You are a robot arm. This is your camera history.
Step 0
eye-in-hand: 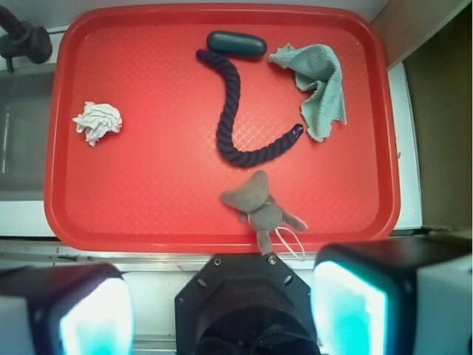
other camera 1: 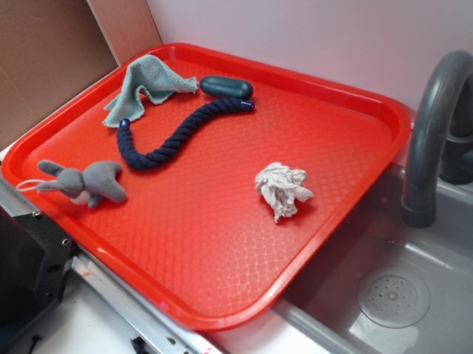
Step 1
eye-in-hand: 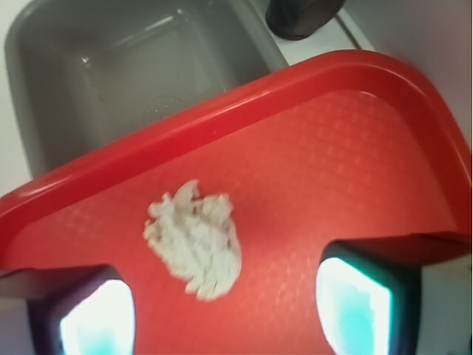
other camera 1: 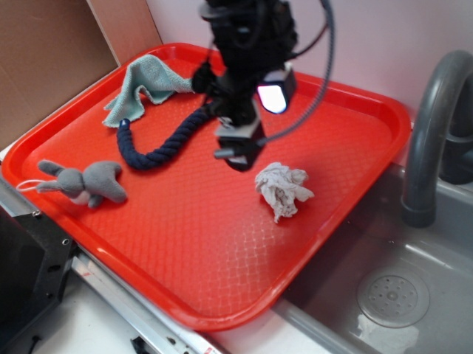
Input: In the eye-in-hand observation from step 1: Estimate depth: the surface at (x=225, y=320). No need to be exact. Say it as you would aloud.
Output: twelve centimetres
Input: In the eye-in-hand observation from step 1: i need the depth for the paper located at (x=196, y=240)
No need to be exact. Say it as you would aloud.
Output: ten centimetres
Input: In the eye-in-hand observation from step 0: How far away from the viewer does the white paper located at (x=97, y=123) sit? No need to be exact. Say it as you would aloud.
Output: twenty-six centimetres
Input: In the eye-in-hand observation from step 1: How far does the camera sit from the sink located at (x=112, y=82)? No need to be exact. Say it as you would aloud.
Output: nineteen centimetres
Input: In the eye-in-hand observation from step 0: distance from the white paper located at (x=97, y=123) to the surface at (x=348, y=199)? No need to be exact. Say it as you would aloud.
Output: twenty-nine centimetres
